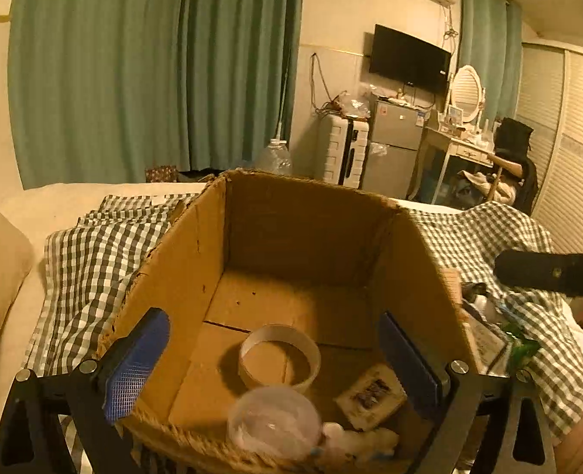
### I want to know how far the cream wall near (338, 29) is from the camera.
That's 1.42 m.

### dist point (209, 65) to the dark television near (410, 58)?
It's about 1.46 m.

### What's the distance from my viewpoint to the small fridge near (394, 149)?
Roughly 1.61 m from the viewpoint.

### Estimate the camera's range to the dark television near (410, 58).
Looks like 1.48 m.

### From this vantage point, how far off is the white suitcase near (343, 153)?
Close to 1.59 m.

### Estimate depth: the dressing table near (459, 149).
Close to 1.49 m.

